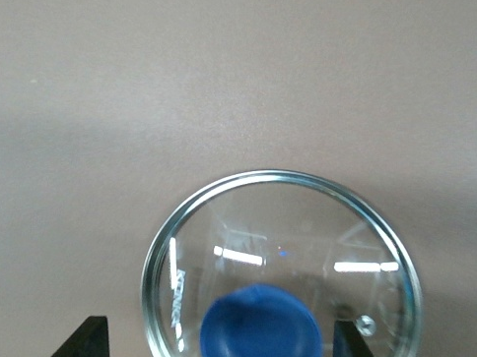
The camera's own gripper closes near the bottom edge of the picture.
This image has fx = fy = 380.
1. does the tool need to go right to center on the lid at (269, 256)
yes
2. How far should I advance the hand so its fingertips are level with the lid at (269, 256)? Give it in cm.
7.9
